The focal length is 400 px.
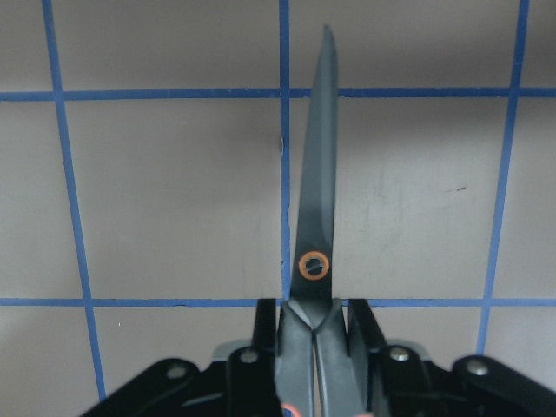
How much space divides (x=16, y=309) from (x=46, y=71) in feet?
0.932

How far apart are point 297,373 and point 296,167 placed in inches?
12.67

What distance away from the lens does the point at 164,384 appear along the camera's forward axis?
4.00 inches

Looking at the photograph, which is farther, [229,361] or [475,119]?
[475,119]

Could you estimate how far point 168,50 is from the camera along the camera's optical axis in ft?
1.355

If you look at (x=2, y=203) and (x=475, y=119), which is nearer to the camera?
(x=475, y=119)

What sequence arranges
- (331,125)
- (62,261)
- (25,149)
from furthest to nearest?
(62,261) > (25,149) > (331,125)

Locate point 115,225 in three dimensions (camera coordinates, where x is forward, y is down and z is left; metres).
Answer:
(0.457, 0.021, 0.188)

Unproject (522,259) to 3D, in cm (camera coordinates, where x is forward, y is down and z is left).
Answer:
(45.6, 5.9, -27.4)

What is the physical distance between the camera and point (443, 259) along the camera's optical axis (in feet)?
1.503

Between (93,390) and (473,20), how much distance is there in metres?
0.612

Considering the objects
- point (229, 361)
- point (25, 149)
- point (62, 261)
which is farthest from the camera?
point (62, 261)

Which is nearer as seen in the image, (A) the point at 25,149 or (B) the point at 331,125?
(B) the point at 331,125

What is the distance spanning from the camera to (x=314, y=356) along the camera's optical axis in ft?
0.463

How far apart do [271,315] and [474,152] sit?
37.0cm

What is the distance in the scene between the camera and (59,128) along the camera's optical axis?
0.434 meters

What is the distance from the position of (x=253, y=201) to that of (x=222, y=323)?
6.06 inches

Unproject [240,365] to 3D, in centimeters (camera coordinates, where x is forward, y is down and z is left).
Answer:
(11.0, 4.3, 1.1)

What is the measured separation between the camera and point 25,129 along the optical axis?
1.427 ft

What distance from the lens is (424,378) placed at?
0.338ft

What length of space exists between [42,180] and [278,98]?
0.912 ft

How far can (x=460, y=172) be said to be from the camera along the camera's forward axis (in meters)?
0.436

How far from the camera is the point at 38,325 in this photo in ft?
1.604
